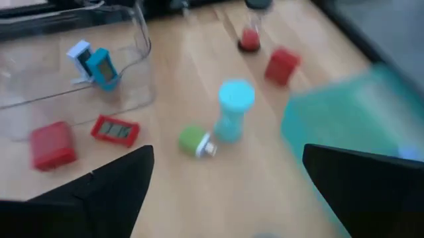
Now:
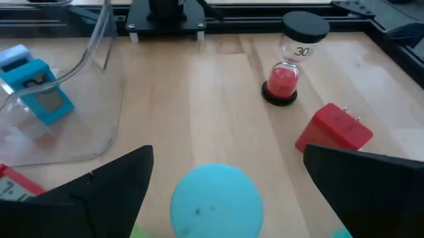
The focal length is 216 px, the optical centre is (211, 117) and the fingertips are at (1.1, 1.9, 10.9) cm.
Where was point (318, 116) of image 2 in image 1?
[274, 55]
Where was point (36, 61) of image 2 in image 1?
[99, 50]
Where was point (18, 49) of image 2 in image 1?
[83, 44]
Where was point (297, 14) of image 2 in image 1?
out of view
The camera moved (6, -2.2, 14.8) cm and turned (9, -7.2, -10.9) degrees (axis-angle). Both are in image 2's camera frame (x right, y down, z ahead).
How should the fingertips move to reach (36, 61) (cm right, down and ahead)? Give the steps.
In image 1: (99, 50)
Lens distortion: small
With the camera's turn undone = (99, 50) rotated by (-9, 7.2, 10.9) degrees = (145, 72)
Parallax in x = 145 - 36 = 109 px
Pixels from centre = 145 - 211 = -66 px
Depth = (focal length * move right - pixels from centre * move ahead) / parallax = (216 * 6 - (-66) * 14.8) / 109 = (1296 - (-976.8)) / 109 = 2272.8 / 109 = 20.9 cm
Right of the camera ~ -17.1 cm
Down from the camera ~ -5.6 cm
From the fingertips = (right, down, depth) - fingertips = (-17.1, -5.6, 20.9) - (1.1, 1.9, 10.9) = (-18.2, -7.5, 10.0) cm
Would the fingertips close on that exact spot? no
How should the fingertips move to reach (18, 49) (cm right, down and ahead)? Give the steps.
In image 1: (83, 44)
Lens distortion: small
With the camera's turn undone = (83, 44) rotated by (-9, 7.2, 10.9) degrees = (133, 65)
Parallax in x = 133 - 18 = 115 px
Pixels from centre = 133 - 211 = -78 px
Depth = (focal length * move right - pixels from centre * move ahead) / parallax = (216 * 6 - (-78) * 14.8) / 115 = (1296 - (-1154.4)) / 115 = 2450.4 / 115 = 21.3 cm
Right of the camera ~ -19.2 cm
Down from the camera ~ -6.8 cm
From the fingertips = (right, down, depth) - fingertips = (-19.2, -6.8, 21.3) - (1.1, 1.9, 10.9) = (-20.3, -8.7, 10.4) cm
Would the fingertips close on that exact spot? no
